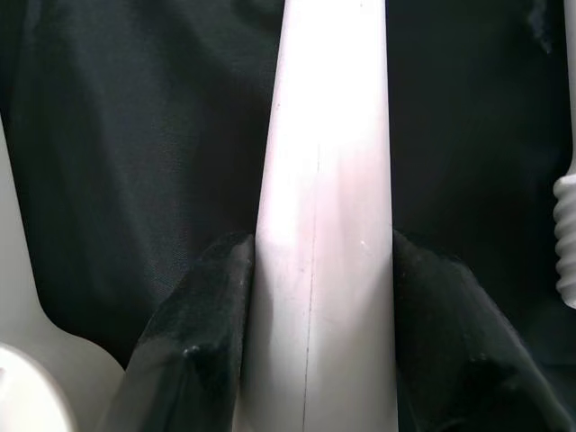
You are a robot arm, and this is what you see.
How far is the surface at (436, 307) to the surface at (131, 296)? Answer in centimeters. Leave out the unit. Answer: 8.8
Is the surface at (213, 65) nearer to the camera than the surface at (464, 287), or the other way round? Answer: surface at (464, 287)
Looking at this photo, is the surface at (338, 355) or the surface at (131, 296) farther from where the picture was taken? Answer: surface at (131, 296)
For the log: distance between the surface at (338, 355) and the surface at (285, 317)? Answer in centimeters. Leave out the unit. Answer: 1.3
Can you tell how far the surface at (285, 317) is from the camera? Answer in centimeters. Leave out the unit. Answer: 7.5
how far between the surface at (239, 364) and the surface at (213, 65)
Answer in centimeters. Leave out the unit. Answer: 10.0
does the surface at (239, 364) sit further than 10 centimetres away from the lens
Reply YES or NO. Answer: NO
